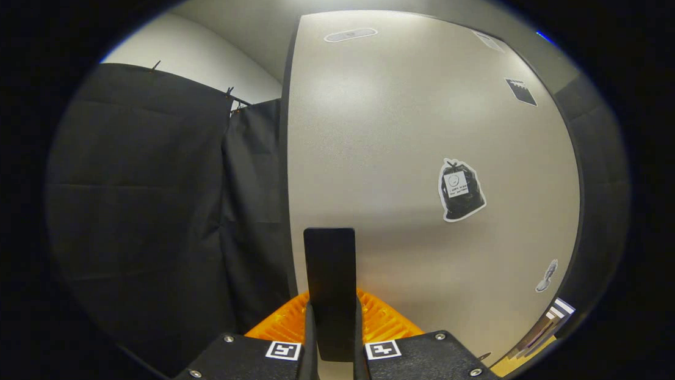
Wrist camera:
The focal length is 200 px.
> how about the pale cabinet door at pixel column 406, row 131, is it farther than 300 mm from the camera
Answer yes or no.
no
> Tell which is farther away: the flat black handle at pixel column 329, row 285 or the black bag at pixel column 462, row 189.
black bag
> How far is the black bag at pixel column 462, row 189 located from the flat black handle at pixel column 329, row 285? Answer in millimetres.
124
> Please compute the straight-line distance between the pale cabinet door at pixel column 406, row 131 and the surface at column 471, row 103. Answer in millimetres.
78
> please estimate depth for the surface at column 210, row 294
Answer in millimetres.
709
